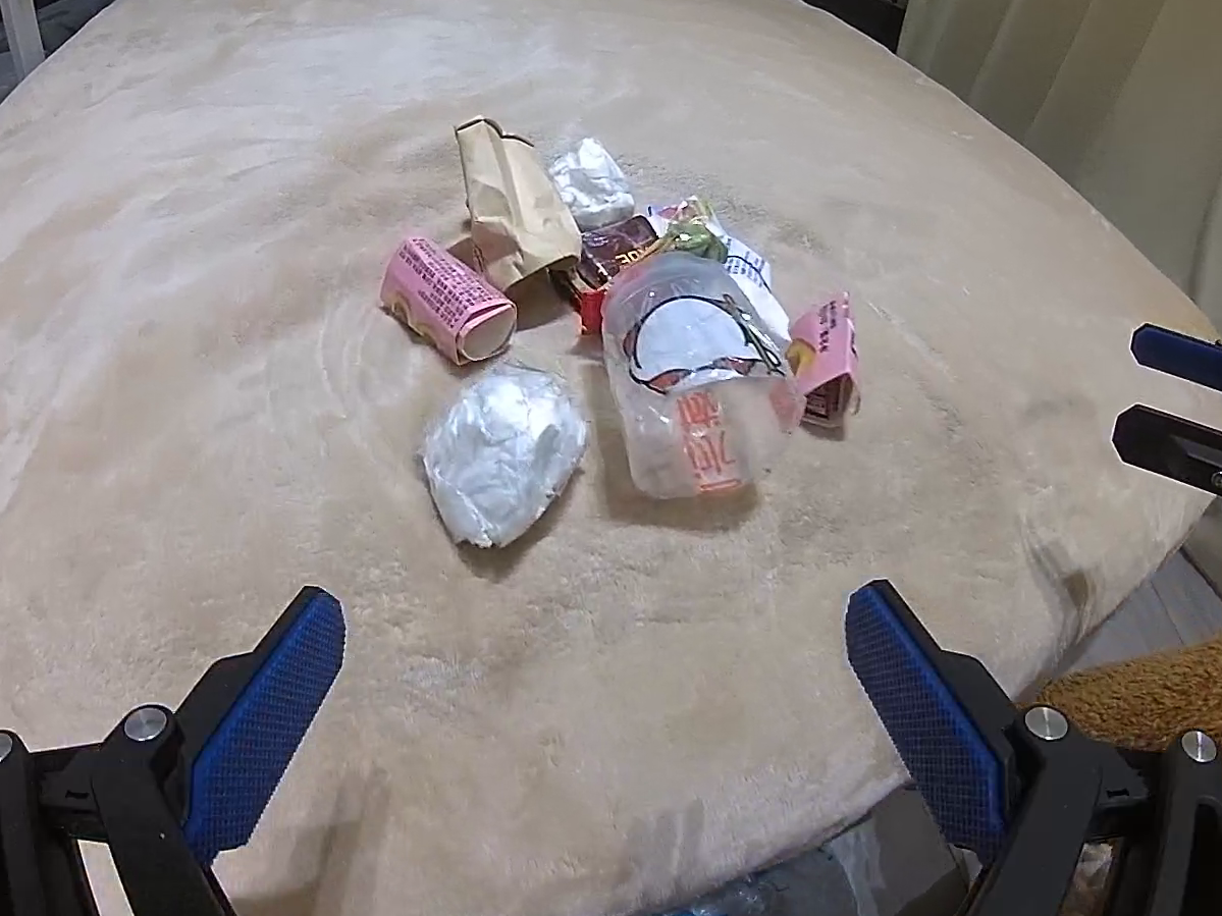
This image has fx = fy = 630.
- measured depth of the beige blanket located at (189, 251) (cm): 27
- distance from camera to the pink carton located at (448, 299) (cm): 25
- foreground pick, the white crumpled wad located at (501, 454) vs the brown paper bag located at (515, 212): white crumpled wad
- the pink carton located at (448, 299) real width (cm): 4
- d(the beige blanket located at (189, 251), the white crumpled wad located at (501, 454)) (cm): 22
